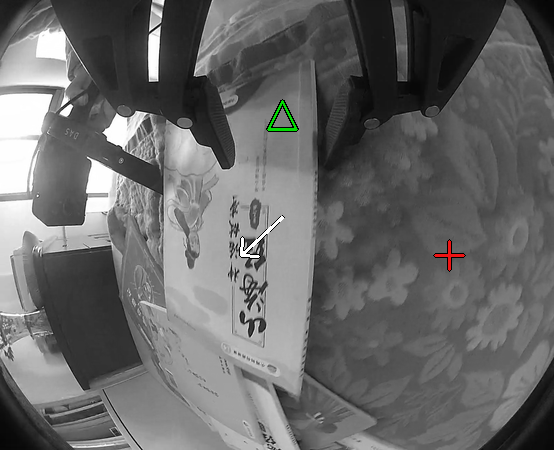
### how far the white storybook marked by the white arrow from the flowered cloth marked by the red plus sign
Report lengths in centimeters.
12.7 centimeters.

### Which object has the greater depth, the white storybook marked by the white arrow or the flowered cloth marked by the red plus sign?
The white storybook.

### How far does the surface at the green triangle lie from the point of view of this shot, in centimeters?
12.5 centimeters.

